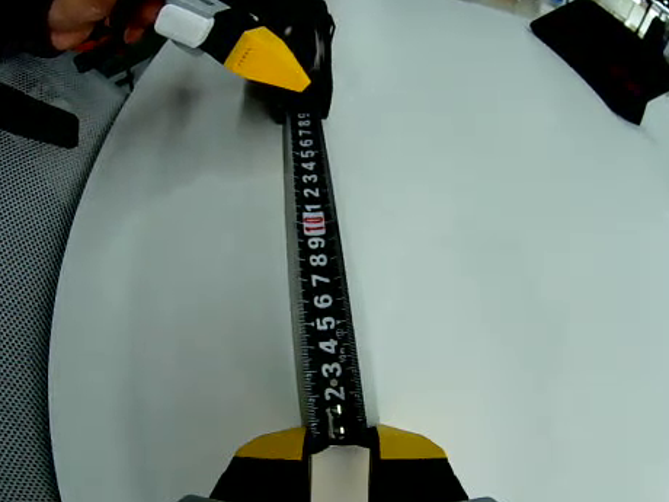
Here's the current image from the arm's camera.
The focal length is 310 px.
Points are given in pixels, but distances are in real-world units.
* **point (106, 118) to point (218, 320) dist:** 10.7 inches
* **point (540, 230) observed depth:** 6.4 inches
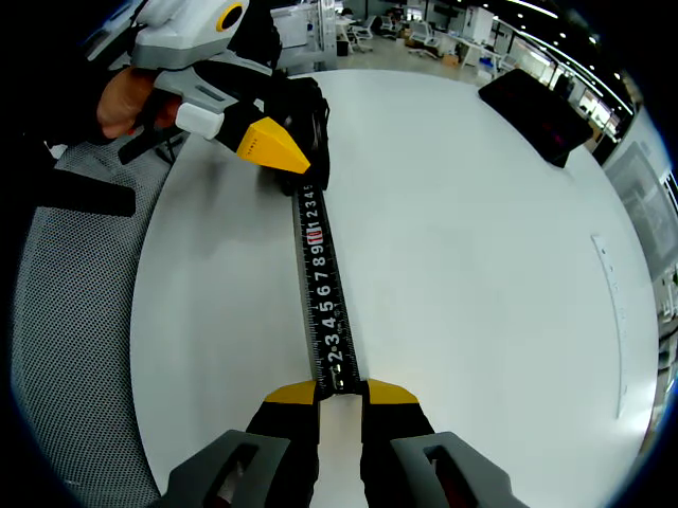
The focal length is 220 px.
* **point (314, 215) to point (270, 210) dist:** 2.0 inches
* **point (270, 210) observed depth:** 7.1 inches
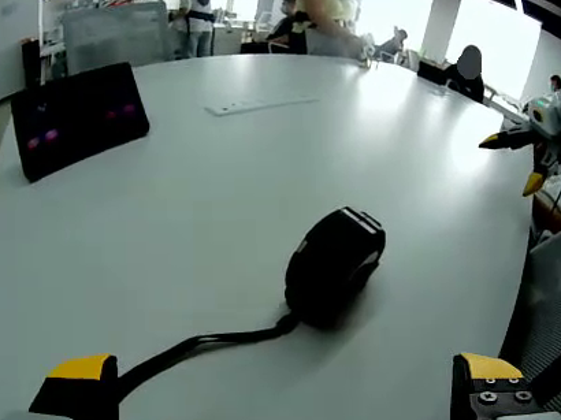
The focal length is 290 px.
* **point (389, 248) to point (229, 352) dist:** 8.5 inches
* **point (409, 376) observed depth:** 7.9 inches
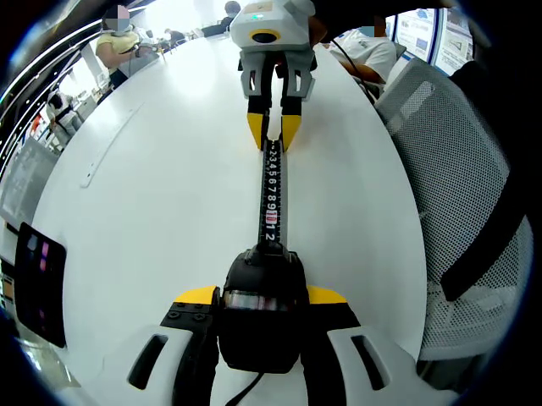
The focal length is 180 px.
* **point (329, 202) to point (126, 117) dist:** 22.0 inches
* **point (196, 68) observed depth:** 17.9 inches
